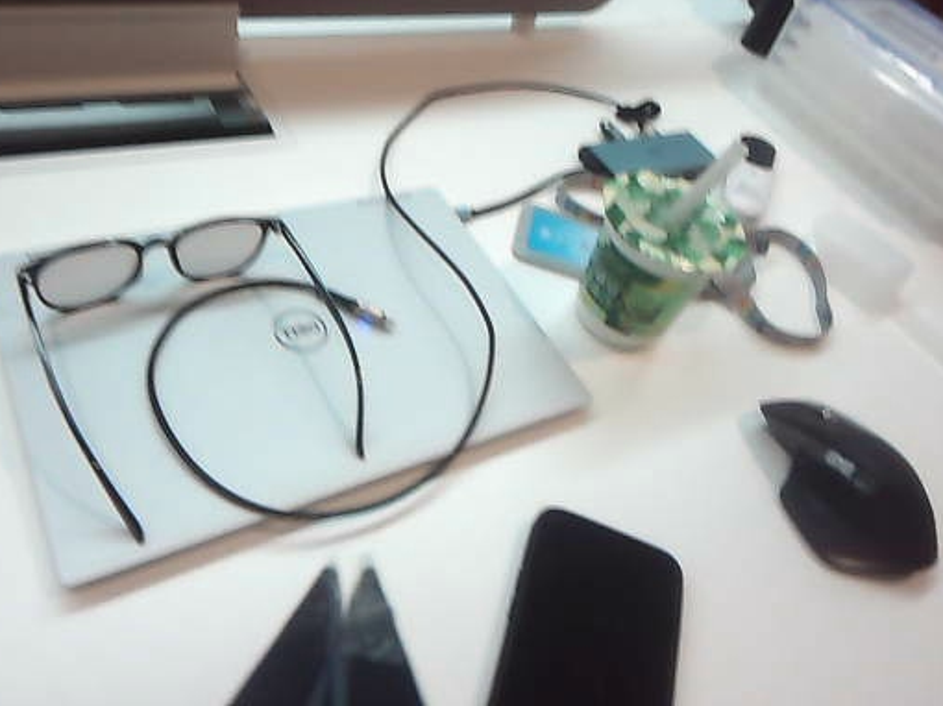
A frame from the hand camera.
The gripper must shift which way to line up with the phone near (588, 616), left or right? Right
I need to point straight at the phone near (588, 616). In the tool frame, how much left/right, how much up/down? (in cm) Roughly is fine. 8 centimeters right, 26 centimeters down
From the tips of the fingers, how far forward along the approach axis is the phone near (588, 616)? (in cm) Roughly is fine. 21 centimeters
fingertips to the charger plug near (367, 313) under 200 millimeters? Nope
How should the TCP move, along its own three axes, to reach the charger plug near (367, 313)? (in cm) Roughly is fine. 3 centimeters left, 19 centimeters down, 36 centimeters forward
